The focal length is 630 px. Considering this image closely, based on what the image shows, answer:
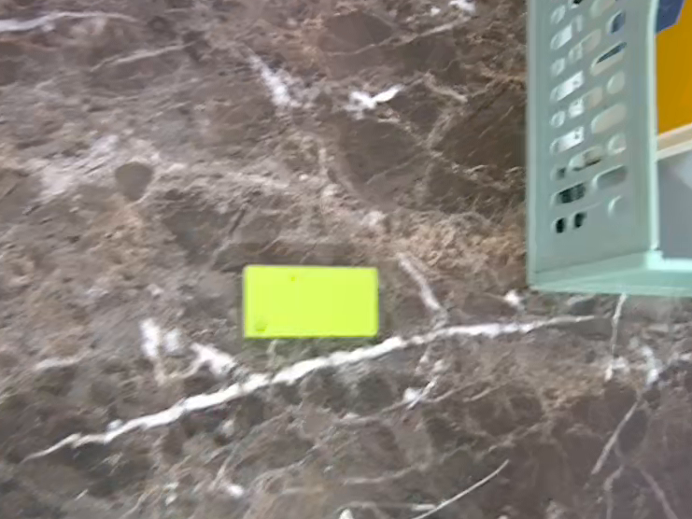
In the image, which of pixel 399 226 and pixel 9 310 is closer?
pixel 9 310

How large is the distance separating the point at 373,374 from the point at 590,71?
0.530ft

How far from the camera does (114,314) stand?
27.6cm

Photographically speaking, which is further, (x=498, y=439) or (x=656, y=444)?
(x=656, y=444)

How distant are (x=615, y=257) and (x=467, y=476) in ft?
0.404

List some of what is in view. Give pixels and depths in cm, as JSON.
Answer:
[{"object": "green block", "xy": [310, 301], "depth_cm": 28.1}]

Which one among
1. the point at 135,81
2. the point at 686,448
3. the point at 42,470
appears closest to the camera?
the point at 42,470

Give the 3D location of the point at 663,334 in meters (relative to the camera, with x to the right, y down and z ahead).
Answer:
(0.172, 0.040, 0.339)

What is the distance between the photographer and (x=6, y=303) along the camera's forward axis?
0.267m

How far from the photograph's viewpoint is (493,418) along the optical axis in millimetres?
311

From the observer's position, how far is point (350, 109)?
31.3 cm

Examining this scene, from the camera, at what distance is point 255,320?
10.85 inches

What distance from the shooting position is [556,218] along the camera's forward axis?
1.002ft

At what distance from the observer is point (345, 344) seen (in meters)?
0.298

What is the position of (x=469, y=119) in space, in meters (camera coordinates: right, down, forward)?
(0.063, -0.066, 0.327)

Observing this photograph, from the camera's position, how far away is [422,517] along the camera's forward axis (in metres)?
0.297

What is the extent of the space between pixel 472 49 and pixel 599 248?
4.82 inches

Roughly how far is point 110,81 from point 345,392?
0.559 ft
